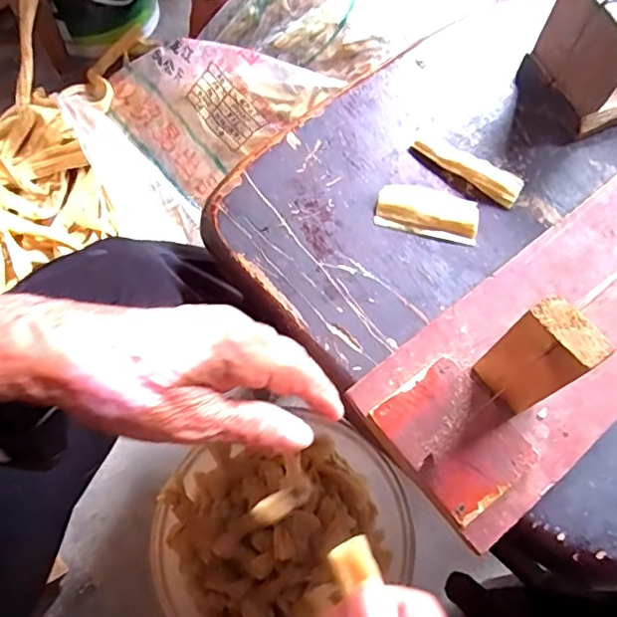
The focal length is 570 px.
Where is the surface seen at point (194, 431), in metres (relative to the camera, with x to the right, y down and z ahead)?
(-0.049, 0.052, 0.241)

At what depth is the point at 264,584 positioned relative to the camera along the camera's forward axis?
0.54 m

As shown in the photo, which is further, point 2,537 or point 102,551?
point 102,551

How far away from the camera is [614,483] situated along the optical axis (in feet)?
1.14

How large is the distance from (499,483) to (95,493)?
1.887 feet

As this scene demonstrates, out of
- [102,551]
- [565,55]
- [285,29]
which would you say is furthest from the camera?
[285,29]

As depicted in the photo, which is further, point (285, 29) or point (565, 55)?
point (285, 29)

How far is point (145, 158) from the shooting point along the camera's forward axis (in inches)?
34.56

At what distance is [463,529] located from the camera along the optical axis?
321 mm

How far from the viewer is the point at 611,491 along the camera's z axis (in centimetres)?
34.4

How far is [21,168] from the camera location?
0.84 metres

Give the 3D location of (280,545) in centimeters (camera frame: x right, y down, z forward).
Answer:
(-2.6, 21.7, 51.8)

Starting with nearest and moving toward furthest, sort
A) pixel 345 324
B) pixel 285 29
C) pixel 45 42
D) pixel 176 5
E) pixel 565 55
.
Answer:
pixel 345 324, pixel 565 55, pixel 285 29, pixel 45 42, pixel 176 5

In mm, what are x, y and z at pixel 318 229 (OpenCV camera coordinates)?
(8, -58, 416)

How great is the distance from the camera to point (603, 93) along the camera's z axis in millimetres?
432

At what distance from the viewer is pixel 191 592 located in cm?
56.1

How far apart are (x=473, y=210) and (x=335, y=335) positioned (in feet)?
0.47

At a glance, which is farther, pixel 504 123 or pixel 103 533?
pixel 103 533

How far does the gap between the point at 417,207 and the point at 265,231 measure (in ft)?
0.37

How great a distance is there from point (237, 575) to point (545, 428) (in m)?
0.35

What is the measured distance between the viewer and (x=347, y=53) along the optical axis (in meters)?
0.77

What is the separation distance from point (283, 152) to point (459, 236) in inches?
5.91

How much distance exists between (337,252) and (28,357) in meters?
0.24
